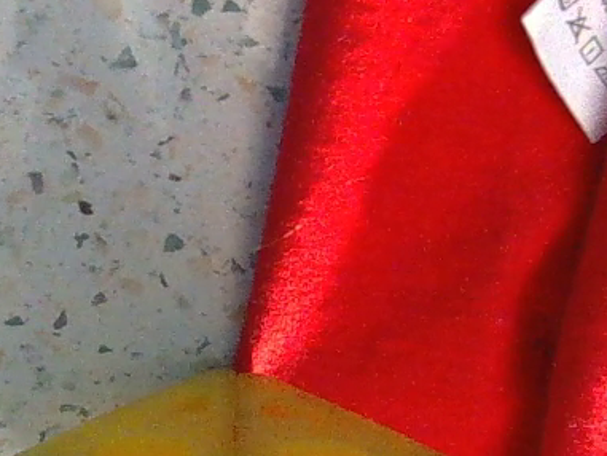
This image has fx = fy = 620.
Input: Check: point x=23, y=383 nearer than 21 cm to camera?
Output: Yep
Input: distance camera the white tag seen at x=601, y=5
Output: 8.8 cm
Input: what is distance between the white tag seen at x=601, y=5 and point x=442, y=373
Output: 5.8 cm
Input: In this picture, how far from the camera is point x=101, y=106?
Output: 7.7 cm
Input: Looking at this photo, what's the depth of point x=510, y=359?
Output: 10.3 cm
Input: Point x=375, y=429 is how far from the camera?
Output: 7.6 cm
